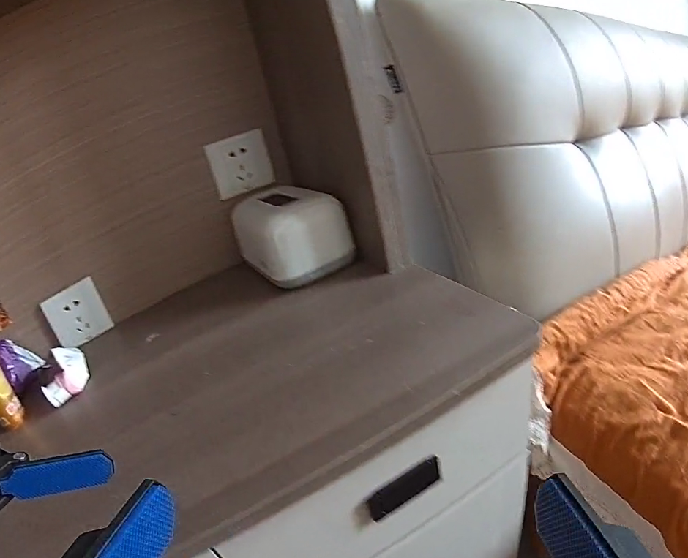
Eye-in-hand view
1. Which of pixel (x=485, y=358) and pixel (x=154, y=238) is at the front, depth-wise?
pixel (x=485, y=358)
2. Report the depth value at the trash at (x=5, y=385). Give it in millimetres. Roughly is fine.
413
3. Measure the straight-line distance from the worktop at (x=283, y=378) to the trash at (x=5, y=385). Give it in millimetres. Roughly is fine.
355
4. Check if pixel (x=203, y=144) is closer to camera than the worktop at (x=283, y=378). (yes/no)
No.
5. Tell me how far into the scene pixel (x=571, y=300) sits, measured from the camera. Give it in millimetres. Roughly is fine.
707
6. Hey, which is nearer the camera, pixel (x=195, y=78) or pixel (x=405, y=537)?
pixel (x=405, y=537)
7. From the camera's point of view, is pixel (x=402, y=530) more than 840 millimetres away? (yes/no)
No.
